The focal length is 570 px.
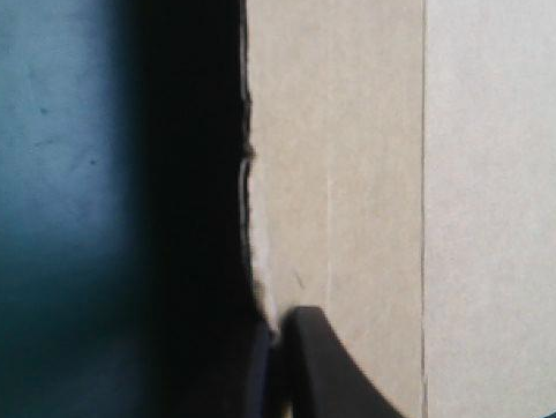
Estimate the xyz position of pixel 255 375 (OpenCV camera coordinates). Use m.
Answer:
(-0.003, 0.026, 0.089)

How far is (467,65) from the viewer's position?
18.9 cm

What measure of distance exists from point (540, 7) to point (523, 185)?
0.208 ft

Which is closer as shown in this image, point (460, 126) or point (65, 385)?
point (65, 385)

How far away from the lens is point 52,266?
13.1 cm

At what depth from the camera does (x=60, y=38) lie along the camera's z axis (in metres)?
0.126

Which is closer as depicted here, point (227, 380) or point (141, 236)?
point (227, 380)

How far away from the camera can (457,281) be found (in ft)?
0.655

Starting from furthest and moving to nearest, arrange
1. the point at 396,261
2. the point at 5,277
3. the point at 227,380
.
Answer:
the point at 396,261, the point at 5,277, the point at 227,380

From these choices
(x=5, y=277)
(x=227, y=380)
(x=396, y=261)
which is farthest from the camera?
(x=396, y=261)

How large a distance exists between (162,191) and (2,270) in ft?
0.128

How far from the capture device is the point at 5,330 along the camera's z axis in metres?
0.127

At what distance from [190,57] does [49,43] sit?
3.1cm

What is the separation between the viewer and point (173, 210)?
141 millimetres

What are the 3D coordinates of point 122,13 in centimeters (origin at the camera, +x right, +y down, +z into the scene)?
(-3.6, -4.5, 13.1)

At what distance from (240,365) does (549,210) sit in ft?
0.568

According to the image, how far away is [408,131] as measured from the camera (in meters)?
0.175

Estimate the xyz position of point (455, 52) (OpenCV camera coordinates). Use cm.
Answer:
(5.7, -5.1, 18.5)

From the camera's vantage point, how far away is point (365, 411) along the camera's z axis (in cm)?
7.9

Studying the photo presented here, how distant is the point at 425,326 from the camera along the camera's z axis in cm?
19.3

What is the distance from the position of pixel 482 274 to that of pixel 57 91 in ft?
0.506

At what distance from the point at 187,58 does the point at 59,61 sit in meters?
0.029
